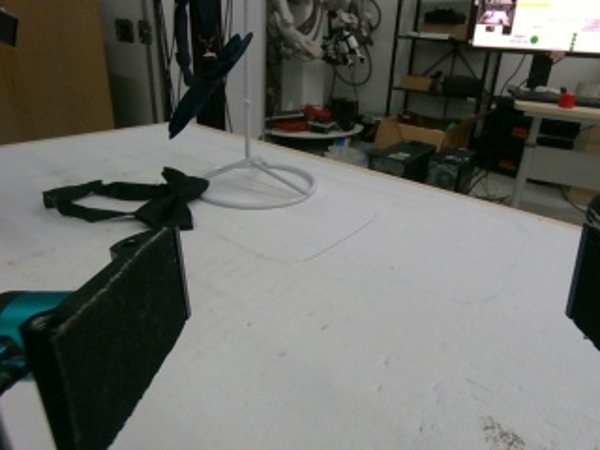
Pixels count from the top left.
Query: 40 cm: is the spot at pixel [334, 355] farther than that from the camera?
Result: no
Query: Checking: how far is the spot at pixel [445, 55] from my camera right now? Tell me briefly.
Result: Looking through the camera, the spot at pixel [445, 55] is about 301 cm away.
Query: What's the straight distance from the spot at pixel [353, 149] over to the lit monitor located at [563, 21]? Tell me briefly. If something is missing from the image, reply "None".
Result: The spot at pixel [353, 149] and the lit monitor located at [563, 21] are 175 cm apart.
